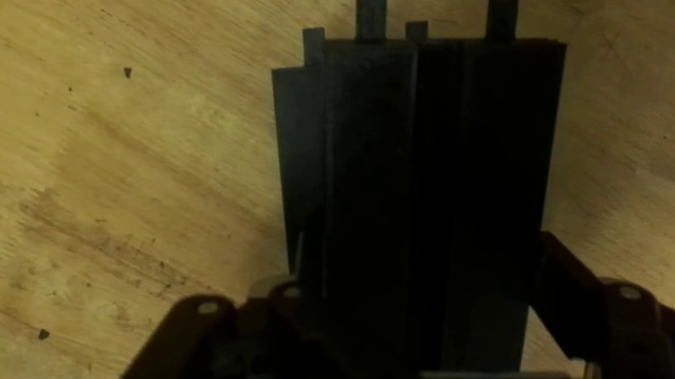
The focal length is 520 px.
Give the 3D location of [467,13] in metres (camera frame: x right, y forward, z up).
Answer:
(0.055, 0.220, 0.074)

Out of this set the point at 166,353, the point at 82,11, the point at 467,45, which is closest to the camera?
the point at 166,353

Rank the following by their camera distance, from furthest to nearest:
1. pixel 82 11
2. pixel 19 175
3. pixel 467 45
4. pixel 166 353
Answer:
1. pixel 19 175
2. pixel 82 11
3. pixel 467 45
4. pixel 166 353

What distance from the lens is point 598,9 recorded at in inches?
8.60

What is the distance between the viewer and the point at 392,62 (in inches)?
5.43

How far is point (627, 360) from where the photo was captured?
3.62 inches

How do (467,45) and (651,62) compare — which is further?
(651,62)

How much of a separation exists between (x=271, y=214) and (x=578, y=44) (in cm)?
15.4

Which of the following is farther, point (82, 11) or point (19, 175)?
point (19, 175)

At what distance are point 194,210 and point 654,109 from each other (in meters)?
0.211

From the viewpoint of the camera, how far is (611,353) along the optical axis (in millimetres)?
94

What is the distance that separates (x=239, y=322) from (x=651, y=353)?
8.1cm

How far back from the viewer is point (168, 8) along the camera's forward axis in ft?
0.727

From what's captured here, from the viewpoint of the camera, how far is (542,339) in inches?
10.22

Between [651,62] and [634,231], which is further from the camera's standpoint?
[634,231]

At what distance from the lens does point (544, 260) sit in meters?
0.152

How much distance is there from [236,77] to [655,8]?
179 millimetres

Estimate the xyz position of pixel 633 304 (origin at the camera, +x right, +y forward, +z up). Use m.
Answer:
(0.067, 0.118, -0.026)

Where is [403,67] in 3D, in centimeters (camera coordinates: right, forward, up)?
(1.7, 13.8, 3.3)

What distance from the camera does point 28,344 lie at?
0.878 feet

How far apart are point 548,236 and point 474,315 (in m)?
0.033

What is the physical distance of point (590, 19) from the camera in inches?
8.64

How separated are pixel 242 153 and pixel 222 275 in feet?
0.205
